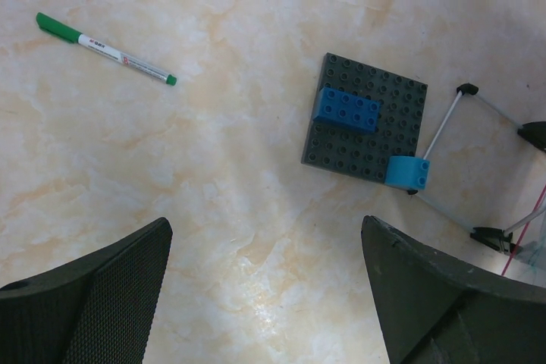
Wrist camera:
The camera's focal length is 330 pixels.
The arm's lateral step to align the jaws with the green-capped marker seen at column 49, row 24 is 8.4 inches left.
To line up with the blue brick seen at column 346, row 110, the gripper must shift right.
In this image, the depth of the green-capped marker is roughly 12.5 inches.
The axial distance from the jaws to the blue brick seen at column 346, row 110 is 7.7 inches.
